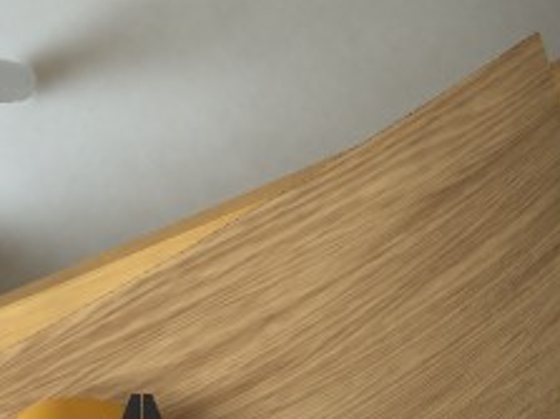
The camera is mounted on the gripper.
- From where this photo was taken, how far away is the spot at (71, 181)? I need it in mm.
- About 946 mm.
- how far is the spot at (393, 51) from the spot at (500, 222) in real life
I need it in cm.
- Around 91.5 cm, point to point.
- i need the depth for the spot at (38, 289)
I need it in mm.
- The spot at (38, 289) sits about 223 mm away.
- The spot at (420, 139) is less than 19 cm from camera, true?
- No
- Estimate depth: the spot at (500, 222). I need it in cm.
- The camera is 29.6 cm from the spot at (500, 222).
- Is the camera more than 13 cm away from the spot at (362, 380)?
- Yes
